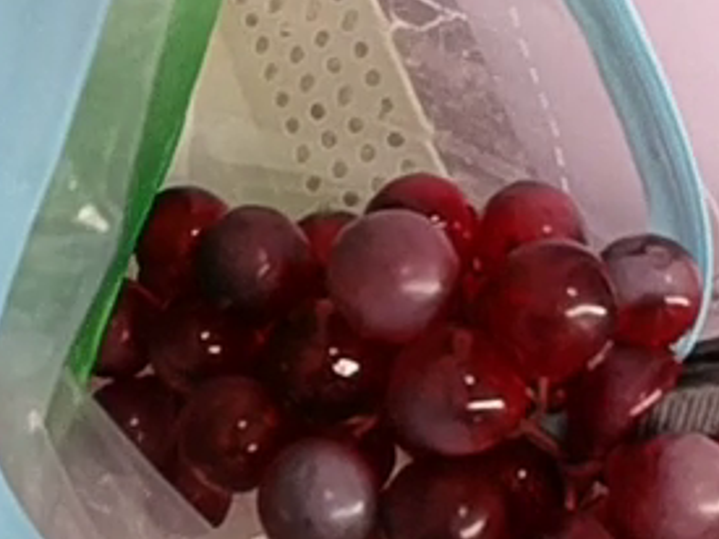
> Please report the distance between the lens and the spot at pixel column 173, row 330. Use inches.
Approx. 5.8 in
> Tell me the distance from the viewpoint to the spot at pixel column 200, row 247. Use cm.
Approx. 14.7 cm
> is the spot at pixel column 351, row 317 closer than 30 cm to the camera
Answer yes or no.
Yes
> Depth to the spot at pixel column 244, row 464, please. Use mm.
Approx. 139 mm
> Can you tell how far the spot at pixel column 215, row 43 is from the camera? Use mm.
Approx. 421 mm
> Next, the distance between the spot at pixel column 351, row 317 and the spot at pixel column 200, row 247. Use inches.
Approx. 1.3 in
